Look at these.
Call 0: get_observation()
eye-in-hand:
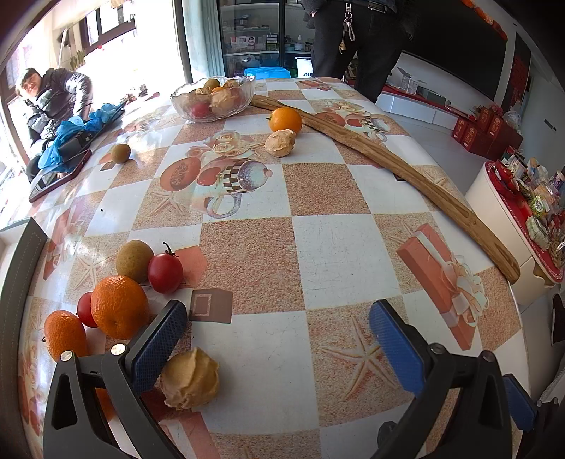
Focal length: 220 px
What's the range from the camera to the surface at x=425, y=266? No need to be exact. Approximately 13cm.
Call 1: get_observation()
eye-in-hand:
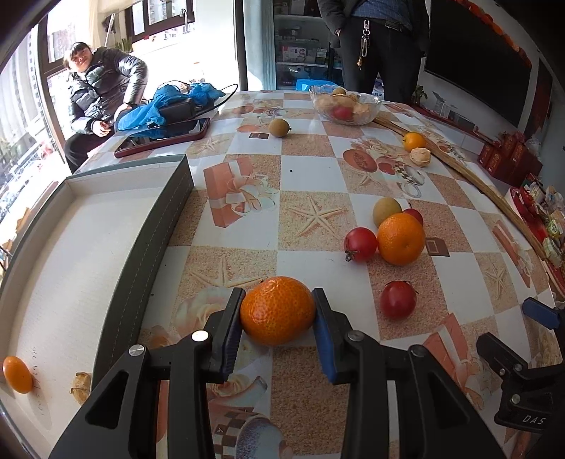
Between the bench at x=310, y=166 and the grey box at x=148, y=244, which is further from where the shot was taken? Farther: the bench
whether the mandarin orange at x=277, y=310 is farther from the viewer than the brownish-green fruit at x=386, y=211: Nope
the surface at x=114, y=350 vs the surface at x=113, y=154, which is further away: Looks like the surface at x=113, y=154.
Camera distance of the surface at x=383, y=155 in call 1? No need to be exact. Estimated at 24cm.
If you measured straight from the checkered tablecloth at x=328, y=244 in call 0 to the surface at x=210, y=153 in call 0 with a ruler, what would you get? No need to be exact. The distance is about 15cm.
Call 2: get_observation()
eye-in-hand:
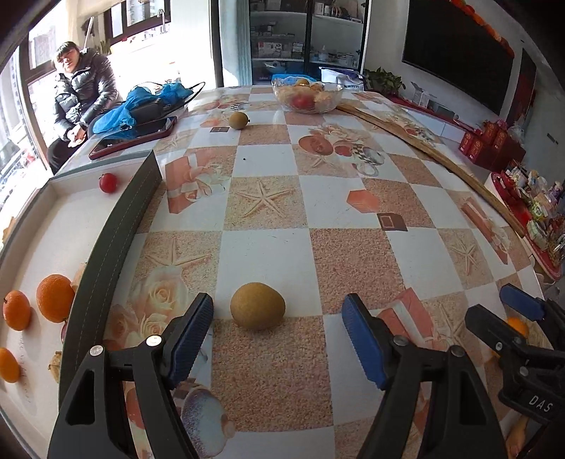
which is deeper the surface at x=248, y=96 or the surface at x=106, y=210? The surface at x=248, y=96 is more distant.
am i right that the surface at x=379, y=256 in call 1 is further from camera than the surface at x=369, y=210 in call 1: Nope
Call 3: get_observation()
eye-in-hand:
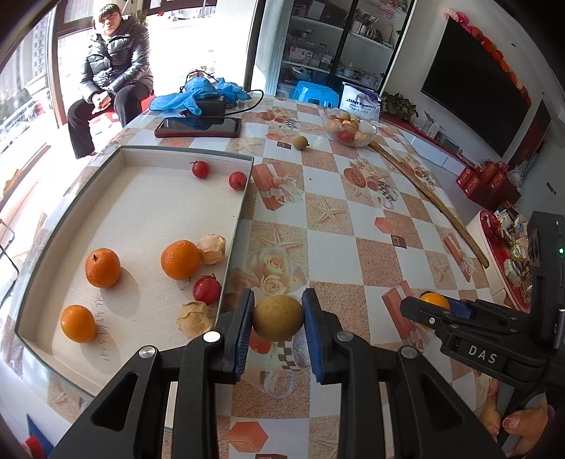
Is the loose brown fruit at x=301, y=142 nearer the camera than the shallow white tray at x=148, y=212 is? Nope
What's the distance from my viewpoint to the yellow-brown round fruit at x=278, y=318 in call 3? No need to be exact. I'd estimate 10cm.
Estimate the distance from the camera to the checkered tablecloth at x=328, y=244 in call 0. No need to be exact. Somewhere near 14cm.
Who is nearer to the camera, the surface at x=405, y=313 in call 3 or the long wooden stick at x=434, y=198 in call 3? Should be the surface at x=405, y=313 in call 3.
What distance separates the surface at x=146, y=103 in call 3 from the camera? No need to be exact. About 108cm.
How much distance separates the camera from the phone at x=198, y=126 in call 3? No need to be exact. The camera is 34cm from the phone at x=198, y=126 in call 3.
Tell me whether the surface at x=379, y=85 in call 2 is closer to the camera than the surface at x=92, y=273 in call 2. Nope
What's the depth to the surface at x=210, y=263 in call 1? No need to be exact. The camera is 14cm from the surface at x=210, y=263 in call 1.
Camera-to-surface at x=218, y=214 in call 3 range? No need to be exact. Its depth is about 24cm.
